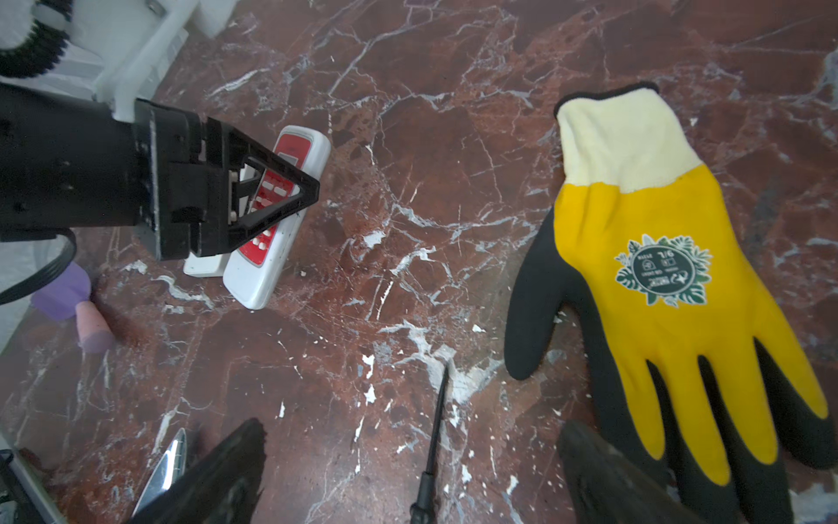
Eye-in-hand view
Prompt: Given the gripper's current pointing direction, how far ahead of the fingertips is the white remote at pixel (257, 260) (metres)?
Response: The white remote at pixel (257, 260) is 0.132 metres ahead.

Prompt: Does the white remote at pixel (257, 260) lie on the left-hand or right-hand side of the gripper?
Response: Left, judging by the image.

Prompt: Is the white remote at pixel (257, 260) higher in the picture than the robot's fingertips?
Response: Yes.

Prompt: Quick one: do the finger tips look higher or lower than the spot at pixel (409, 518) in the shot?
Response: In the shot, the finger tips appear higher than the spot at pixel (409, 518).

